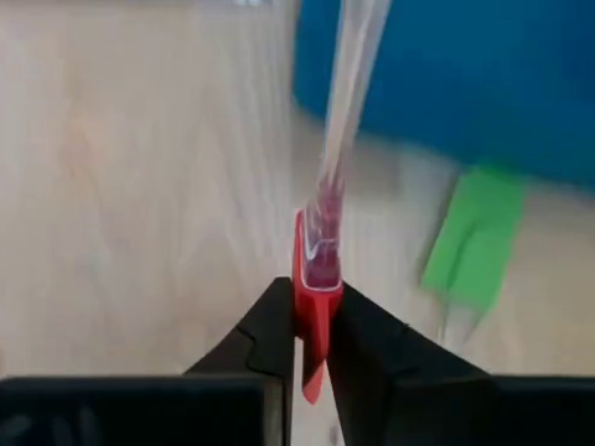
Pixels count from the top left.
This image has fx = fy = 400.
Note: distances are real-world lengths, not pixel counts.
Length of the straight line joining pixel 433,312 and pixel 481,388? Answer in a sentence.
Measured point to point, pixel 433,312 and pixel 481,388 are 5.6 inches apart.
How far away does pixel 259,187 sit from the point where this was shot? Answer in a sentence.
The camera sees pixel 259,187 at a depth of 6.7 inches.
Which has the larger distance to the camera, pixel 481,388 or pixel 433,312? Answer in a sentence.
Given pixel 481,388 and pixel 433,312, the farther one from the lens is pixel 433,312.
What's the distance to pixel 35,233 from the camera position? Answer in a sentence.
Looking through the camera, pixel 35,233 is about 5.8 inches away.
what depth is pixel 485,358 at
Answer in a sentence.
The camera is separated from pixel 485,358 by 6.9 inches.
